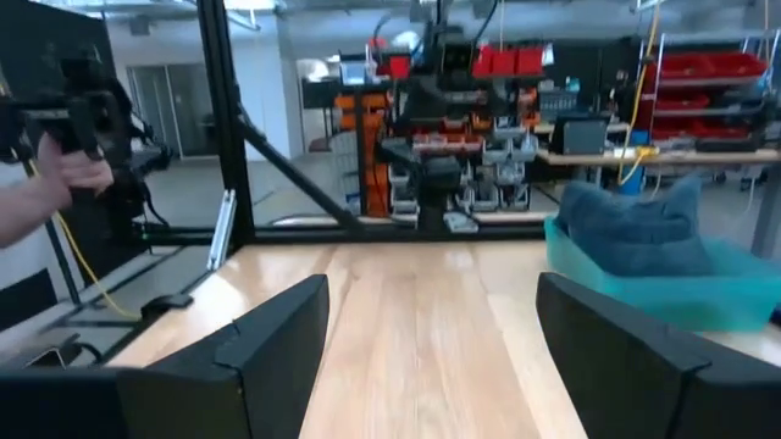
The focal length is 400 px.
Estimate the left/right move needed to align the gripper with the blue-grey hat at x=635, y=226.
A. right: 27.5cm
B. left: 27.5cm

A

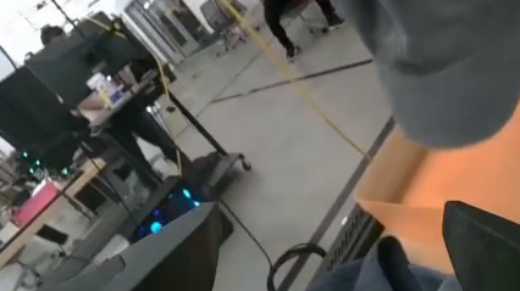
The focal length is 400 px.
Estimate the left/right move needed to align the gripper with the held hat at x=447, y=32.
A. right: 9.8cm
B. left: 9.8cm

A

